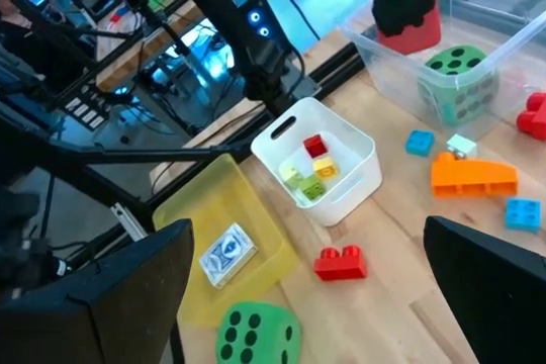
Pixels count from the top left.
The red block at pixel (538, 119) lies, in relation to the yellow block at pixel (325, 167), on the right side of it in the image.
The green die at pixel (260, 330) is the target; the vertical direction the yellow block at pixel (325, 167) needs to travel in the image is down.
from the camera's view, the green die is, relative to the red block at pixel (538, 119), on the left.
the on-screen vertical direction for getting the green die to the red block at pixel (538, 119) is up
